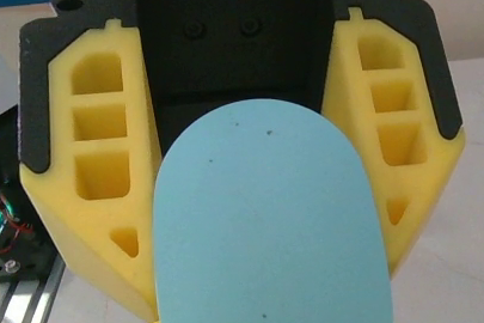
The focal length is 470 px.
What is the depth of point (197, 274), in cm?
7.7
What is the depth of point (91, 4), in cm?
10.9
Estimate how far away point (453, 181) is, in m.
0.53
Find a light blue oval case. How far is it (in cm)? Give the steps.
Pixel: (274, 298)
Endpoints: (156, 283), (384, 252)
Apparent size = sqrt((384 - 156)**2 + (283 - 252)**2) = 230 px
Actual size ~ 3.8 cm
Distance = focal length * actual size / apparent size = 470 * 3.8 / 230 = 7.8 cm
